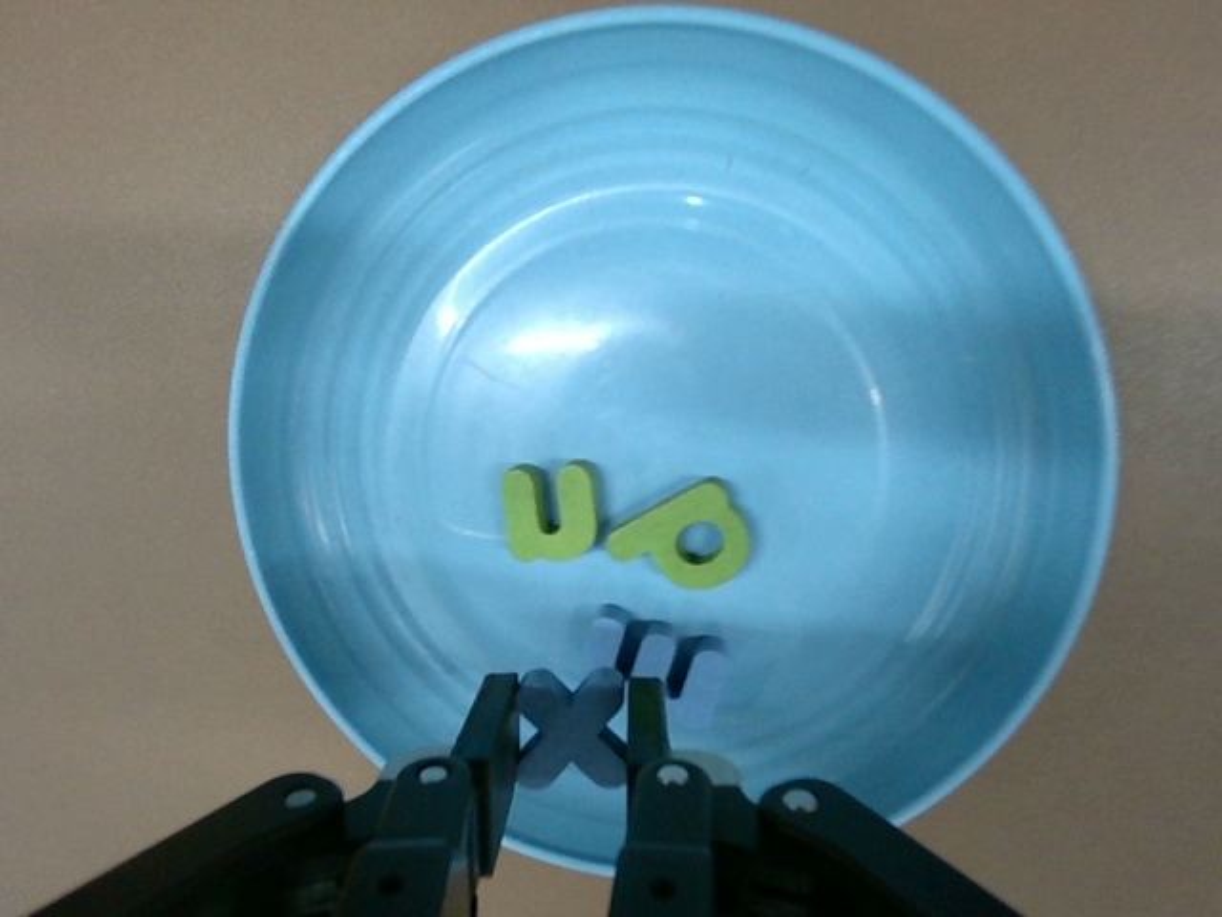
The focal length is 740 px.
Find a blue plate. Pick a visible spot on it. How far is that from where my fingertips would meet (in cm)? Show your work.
Where the fingertips would meet: at (570, 746), depth ≈ 16.4 cm
Blue plate: at (669, 230), depth ≈ 17.6 cm
Forward = object depth - fingertip depth = 17.6 - 16.4 = 1.2 cm
Right of the fingertips ≈ 2.3 cm
Down from the fingertips ≈ -11.8 cm
Straight-line distance = sqrt(forward^2 + right^2 + down^2) = sqrt(1.2^2 + 2.3^2 + (-11.8)^2) = 12.1 cm
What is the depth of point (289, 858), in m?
0.102
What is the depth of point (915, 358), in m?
0.171
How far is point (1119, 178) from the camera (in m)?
0.166
